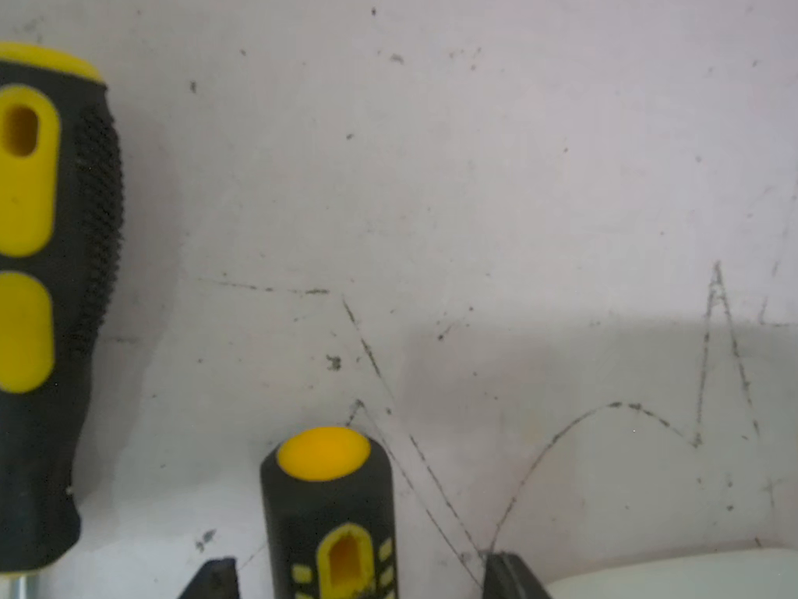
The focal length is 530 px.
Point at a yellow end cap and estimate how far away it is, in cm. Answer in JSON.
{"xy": [321, 453], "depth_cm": 10.2}
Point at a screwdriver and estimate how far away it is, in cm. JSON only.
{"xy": [30, 168], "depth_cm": 7.8}
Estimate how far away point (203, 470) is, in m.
0.115
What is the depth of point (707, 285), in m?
0.147
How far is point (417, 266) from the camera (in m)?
0.123
